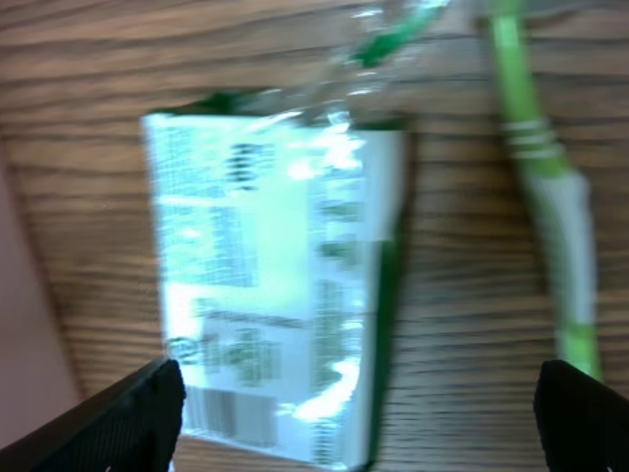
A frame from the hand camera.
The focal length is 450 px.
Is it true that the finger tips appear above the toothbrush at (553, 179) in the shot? No.
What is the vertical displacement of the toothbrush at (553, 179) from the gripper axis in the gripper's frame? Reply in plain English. 0.039 m up in the tool frame.
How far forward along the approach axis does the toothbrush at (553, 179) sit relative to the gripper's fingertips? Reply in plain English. 0.023 m along the approach axis.
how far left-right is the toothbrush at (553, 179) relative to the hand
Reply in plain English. 0.045 m to the right.
